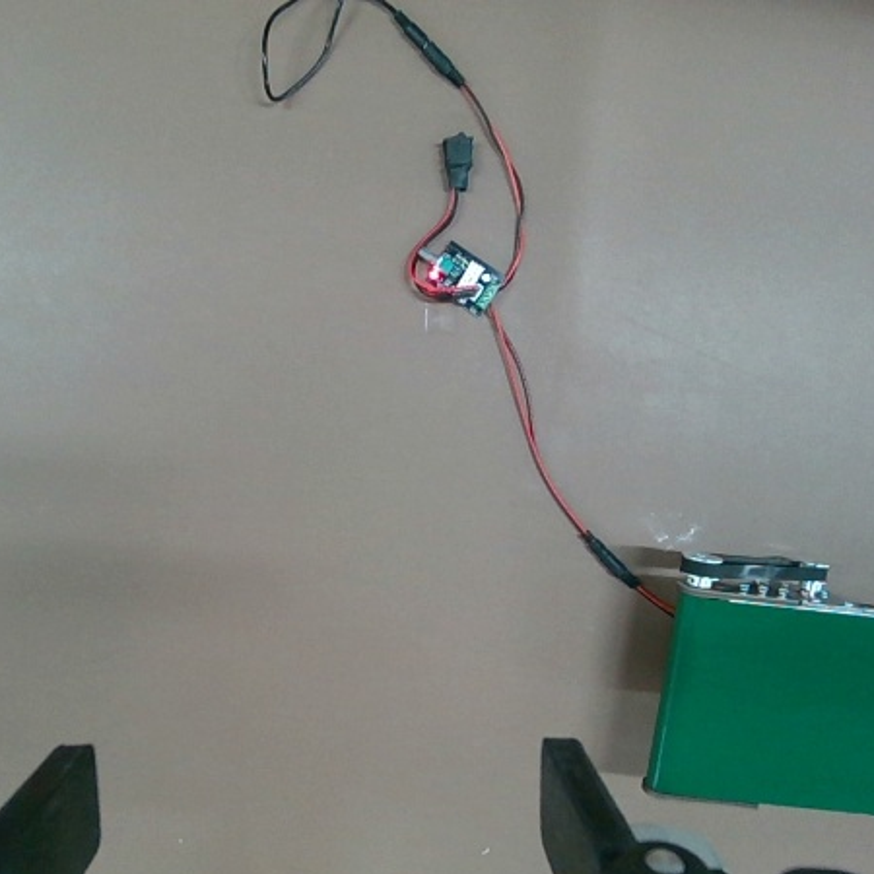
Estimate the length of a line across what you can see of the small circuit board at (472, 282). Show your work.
Real span ≈ 4.9 cm
Edge pixels: (438, 260), (493, 297)
Apparent span = √((493 - 438)² + (297 - 260)²) = 66 px
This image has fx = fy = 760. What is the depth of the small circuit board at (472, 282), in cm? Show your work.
Depth = focal length · real span / apparent span = 760 · 4.9 / 66 = 56.4 cm
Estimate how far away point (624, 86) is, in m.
0.545
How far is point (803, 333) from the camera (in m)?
0.571
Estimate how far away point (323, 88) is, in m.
0.542
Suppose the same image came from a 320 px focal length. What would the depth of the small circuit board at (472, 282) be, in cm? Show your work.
Depth = focal length · real span / apparent span = 320 · 4.9 / 66 = 23.8 cm
